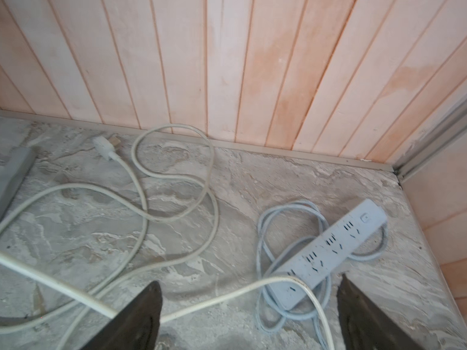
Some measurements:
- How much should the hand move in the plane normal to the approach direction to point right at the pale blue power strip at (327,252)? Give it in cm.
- To line the gripper up with the pale blue power strip at (327,252) in its own frame, it should move 11.1 cm right and 14.0 cm down.
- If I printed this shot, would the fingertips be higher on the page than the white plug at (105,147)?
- No.
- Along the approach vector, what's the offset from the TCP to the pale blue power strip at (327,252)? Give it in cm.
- Roughly 16.1 cm ahead of the tips.
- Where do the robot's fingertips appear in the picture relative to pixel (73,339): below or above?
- In the picture, the robot's fingertips are above pixel (73,339).
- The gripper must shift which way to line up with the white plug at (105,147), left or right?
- I'm going with left.
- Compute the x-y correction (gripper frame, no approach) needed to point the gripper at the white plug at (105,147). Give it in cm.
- The in-plane displacement from the gripper axis to the white plug at (105,147) amounts to 25.9 cm left and 2.8 cm down.
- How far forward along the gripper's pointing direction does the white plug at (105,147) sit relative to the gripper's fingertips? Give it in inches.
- Roughly 10.9 in ahead of the tips.
